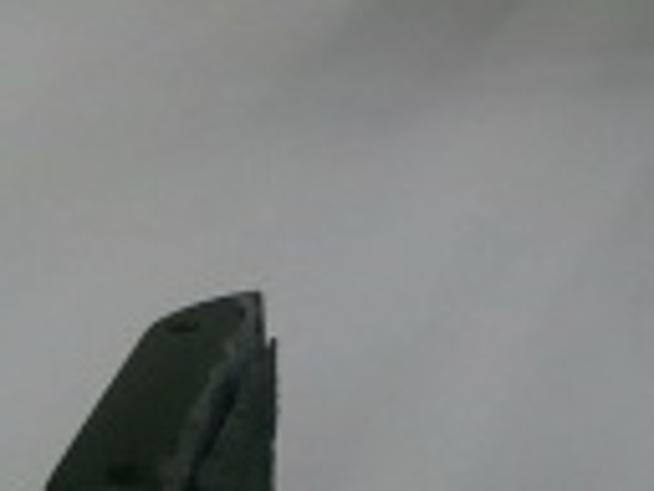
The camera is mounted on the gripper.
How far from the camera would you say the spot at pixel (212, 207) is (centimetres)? ~23.5 centimetres
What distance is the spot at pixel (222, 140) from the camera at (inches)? ~9.8 inches
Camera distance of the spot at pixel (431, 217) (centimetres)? ~23.4 centimetres
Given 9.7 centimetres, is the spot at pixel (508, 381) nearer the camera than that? no
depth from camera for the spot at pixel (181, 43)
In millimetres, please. ~268 millimetres
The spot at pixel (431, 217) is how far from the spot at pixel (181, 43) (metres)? ~0.078 metres
